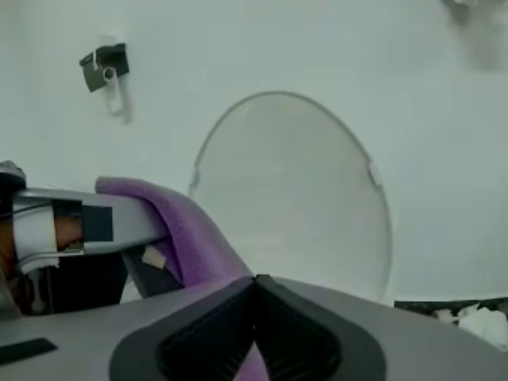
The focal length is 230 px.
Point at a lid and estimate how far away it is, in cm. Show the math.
Location: (292, 192)
Endpoints: (194, 167), (389, 209)
Apparent size = √((389 − 194)² + (209 − 167)²) = 199 px
Real size ≈ 31.2 cm
Distance = focal length × real size ÷ apparent size = 230 × 31.2 ÷ 199 = 36.1 cm
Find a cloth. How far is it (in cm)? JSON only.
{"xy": [177, 222], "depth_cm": 12.6}
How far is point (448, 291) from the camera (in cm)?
57.1
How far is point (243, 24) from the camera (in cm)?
53.3
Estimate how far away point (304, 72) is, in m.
0.53
